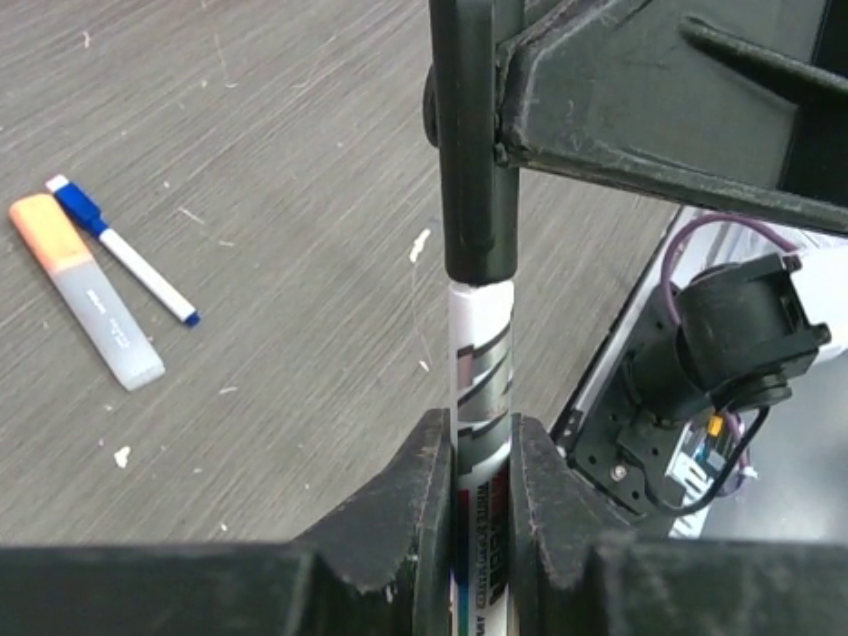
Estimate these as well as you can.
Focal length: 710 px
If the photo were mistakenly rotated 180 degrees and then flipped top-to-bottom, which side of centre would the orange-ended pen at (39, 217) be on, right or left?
Right
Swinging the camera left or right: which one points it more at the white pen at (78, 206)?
Left
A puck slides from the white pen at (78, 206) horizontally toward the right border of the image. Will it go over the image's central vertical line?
Yes
